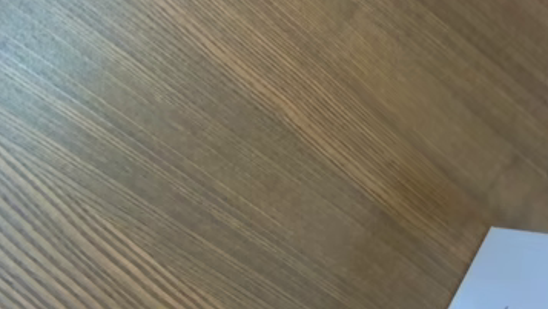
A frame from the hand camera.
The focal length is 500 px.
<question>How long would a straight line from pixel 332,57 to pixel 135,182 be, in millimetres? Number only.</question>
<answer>156</answer>
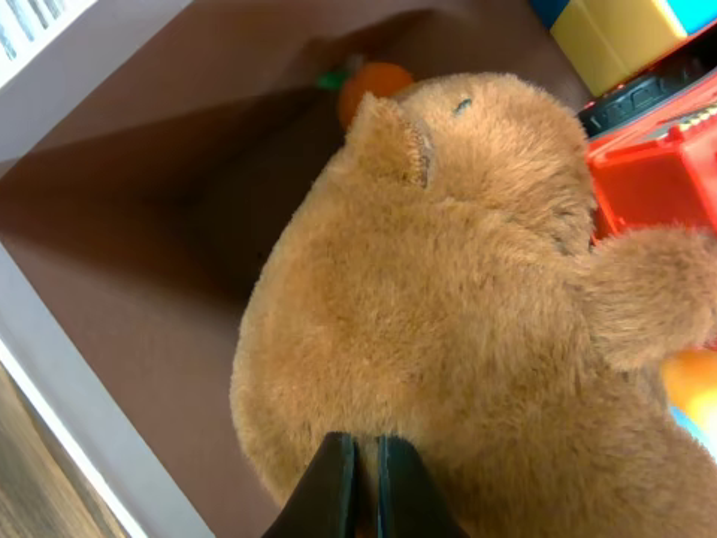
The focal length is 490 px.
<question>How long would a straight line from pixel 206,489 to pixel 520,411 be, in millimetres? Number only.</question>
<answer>55</answer>
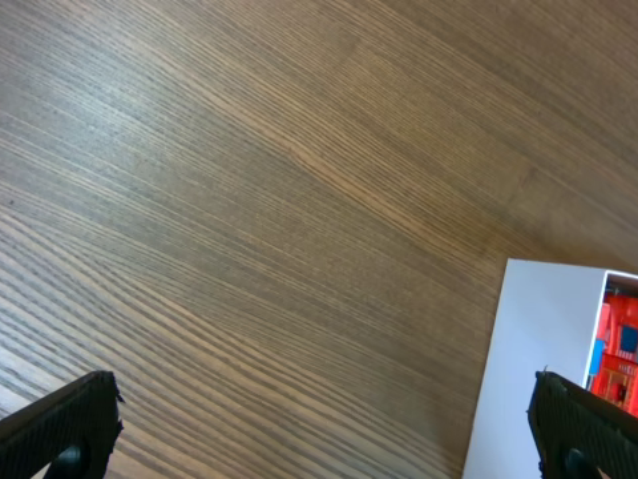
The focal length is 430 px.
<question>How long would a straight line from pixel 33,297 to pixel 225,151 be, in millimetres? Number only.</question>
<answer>149</answer>
